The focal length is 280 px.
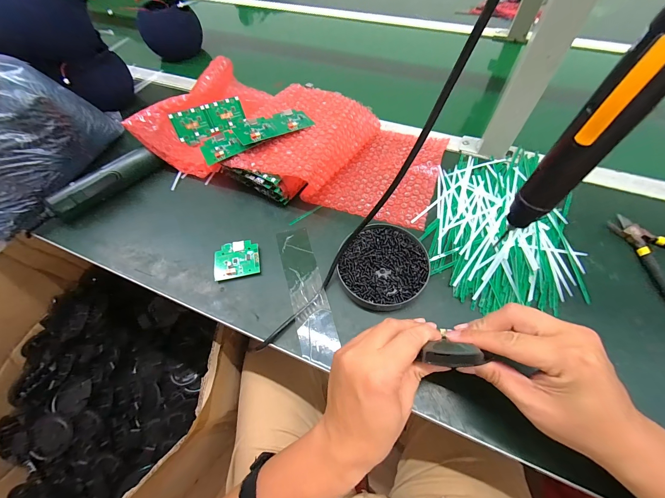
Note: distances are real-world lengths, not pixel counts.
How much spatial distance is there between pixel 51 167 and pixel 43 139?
0.041 m

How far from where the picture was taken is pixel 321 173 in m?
0.392

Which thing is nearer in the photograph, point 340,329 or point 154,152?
point 340,329

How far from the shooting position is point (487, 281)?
1.118ft

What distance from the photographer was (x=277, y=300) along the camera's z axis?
0.356 metres

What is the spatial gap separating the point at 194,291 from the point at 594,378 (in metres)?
0.405

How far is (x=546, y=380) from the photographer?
0.213 metres

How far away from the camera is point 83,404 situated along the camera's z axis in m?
0.683

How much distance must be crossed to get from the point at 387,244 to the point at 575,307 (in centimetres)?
23.5

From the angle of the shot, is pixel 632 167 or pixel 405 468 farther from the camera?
pixel 632 167

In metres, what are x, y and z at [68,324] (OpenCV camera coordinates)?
(-0.682, 0.196, 0.724)

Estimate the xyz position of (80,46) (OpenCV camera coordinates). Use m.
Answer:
(-0.448, -0.360, 0.496)

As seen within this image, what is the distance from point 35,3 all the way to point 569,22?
2.469ft

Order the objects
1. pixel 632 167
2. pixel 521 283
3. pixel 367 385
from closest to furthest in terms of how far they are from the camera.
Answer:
pixel 367 385 → pixel 521 283 → pixel 632 167

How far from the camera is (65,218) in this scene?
1.398ft

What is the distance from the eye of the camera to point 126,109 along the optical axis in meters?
0.597

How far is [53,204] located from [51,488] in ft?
2.143

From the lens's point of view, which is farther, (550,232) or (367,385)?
(550,232)

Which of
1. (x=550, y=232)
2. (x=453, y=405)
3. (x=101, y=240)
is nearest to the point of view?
(x=453, y=405)

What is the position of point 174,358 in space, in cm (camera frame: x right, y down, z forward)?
(-44.5, 30.9, 78.8)

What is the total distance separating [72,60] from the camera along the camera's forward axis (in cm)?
49.6

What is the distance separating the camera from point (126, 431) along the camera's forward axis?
2.358 ft

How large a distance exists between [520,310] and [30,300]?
3.369 feet
